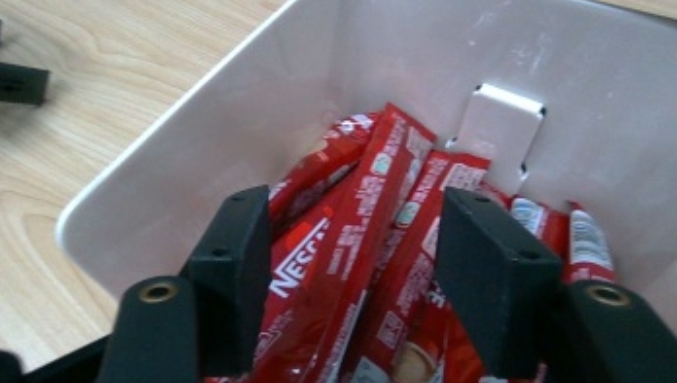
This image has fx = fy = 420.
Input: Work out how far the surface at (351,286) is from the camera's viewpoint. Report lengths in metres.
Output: 0.113
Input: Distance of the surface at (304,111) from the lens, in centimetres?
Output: 16.2
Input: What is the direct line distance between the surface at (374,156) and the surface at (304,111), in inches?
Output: 1.3
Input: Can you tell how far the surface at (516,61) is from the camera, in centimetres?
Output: 14.4
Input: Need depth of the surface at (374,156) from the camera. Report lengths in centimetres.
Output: 15.5
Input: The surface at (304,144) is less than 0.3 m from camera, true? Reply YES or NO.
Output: YES
